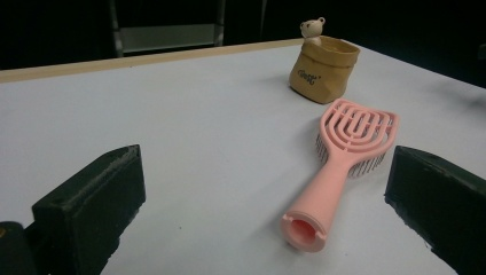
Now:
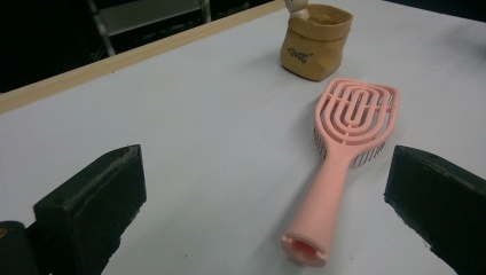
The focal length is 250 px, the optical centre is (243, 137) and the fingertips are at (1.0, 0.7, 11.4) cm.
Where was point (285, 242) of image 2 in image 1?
[286, 220]
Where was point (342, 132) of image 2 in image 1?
[344, 141]
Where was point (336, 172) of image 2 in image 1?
[338, 172]
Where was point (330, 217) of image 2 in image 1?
[331, 204]
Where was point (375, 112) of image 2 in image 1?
[376, 129]
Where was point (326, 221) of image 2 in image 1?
[326, 207]
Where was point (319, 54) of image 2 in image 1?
[326, 78]
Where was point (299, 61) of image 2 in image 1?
[307, 82]
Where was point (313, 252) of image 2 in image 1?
[312, 233]
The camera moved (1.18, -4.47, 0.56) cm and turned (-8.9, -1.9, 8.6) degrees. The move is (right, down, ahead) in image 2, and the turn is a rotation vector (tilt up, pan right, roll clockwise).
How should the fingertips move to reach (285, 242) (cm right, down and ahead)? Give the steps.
Match in image 1: (286, 220)
Lens distortion: small
Corrected for the turn = (286, 220) rotated by (8.9, 1.9, -8.6) degrees = (302, 172)
Disparity in y = 172 - 242 = -70 px
Pixels from centre = 172 - 137 = 35 px
Depth = (focal length * move down - pixels from centre * move ahead) / disparity = (250 * (-4.47) - 35 * 0.56) / (-70) = (-1117.5 - 19.6) / (-70) = -1137.1 / (-70) = 16.2 cm
Right of the camera = (x - centre x) * depth / focal length = (285 - 243) * 16.2 / 250 = 2.7 cm
Down from the camera = (y - centre y) * depth / focal length = (242 - 137) * 16.2 / 250 = 6.8 cm
From the fingertips = (right, down, depth) - fingertips = (2.7, 6.8, 16.2) - (1.0, 0.7, 11.4) = (1.7, 6.1, 4.8) cm
Would the fingertips close on that exact spot? no
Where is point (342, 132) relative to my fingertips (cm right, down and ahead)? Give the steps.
Match in image 1: (344, 141)
Lens distortion: small
Corrected for the turn = (344, 141) rotated by (8.9, 1.9, -8.6) degrees = (352, 86)
Disparity in y = 86 - 132 = -46 px
Pixels from centre = 86 - 137 = -51 px
Depth = (focal length * move down - pixels from centre * move ahead) / disparity = (250 * (-4.47) - (-51) * 0.56) / (-46) = (-1117.5 - (-28.56)) / (-46) = -1088.94 / (-46) = 23.7 cm
Right of the camera = (x - centre x) * depth / focal length = (342 - 243) * 23.7 / 250 = 9.4 cm
Down from the camera = (y - centre y) * depth / focal length = (132 - 137) * 23.7 / 250 = -0.5 cm
From the fingertips = (right, down, depth) - fingertips = (9.4, -0.5, 23.7) - (1.0, 0.7, 11.4) = (8.4, -1.2, 12.3) cm
Would the fingertips close on that exact spot? no
